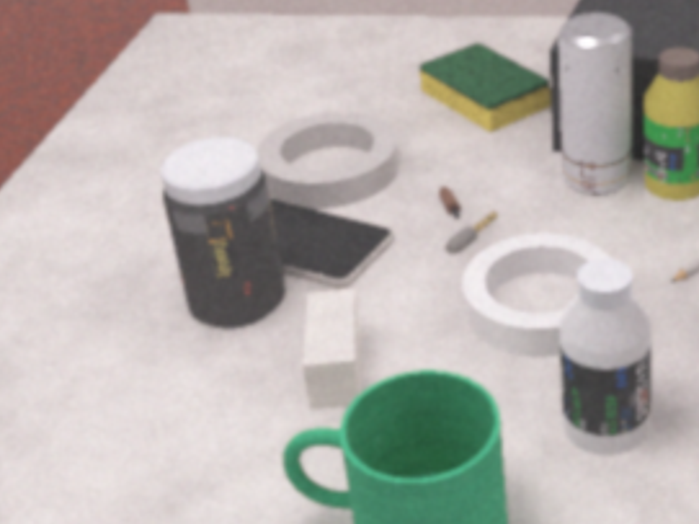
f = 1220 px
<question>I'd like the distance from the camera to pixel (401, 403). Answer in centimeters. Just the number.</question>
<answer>67.7</answer>
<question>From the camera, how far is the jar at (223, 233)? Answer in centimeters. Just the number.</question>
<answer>79.8</answer>
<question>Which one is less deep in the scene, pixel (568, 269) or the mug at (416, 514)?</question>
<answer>mug at (416, 514)</answer>
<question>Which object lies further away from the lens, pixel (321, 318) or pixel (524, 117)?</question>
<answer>pixel (524, 117)</answer>
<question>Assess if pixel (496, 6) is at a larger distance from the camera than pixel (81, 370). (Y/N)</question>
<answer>Y</answer>
